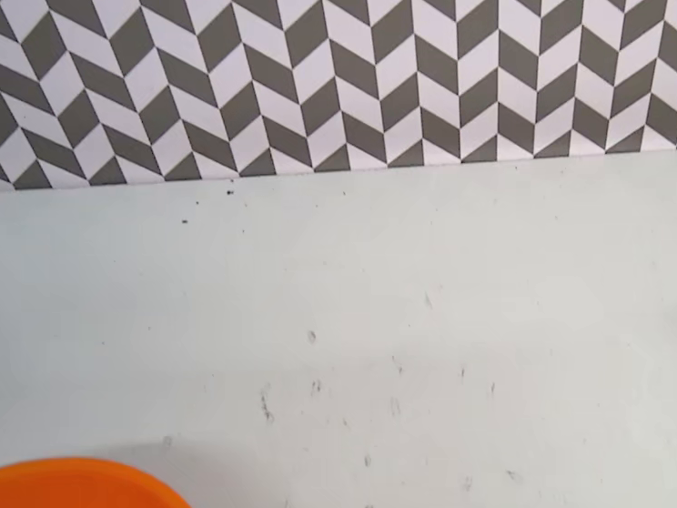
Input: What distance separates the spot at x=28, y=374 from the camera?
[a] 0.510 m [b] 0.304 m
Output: [b]
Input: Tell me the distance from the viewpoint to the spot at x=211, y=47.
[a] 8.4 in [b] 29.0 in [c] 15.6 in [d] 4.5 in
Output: [c]
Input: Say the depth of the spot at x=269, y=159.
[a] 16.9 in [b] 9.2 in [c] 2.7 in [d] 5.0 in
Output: [a]
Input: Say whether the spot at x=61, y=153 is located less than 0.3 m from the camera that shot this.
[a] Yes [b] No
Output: [b]
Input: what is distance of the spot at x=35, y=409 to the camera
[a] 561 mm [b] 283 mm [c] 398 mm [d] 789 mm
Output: [b]
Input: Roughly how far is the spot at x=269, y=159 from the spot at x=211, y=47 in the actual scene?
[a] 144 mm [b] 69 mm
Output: [b]
